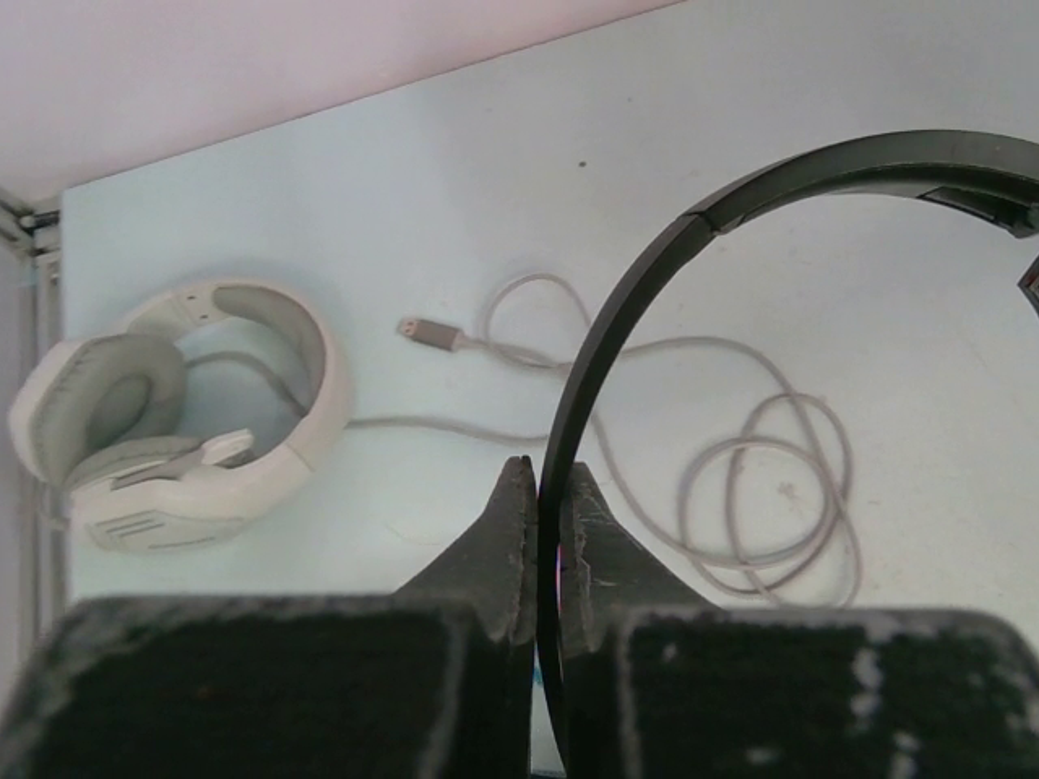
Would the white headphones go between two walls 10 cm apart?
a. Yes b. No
b
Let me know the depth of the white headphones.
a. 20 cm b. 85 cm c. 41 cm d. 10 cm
c
